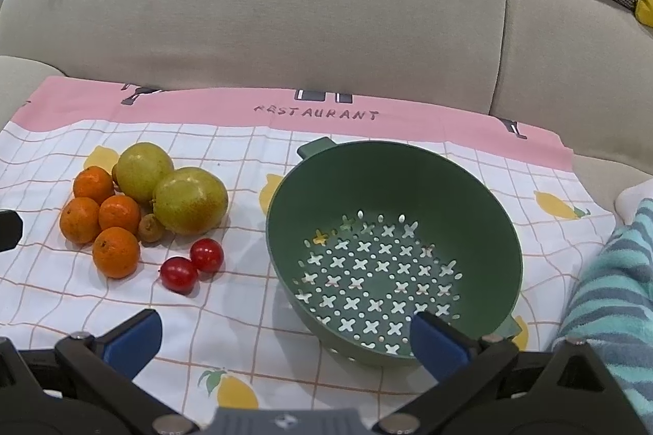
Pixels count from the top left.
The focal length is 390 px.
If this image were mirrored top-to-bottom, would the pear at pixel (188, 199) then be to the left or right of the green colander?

left

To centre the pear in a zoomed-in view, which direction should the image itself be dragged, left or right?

right

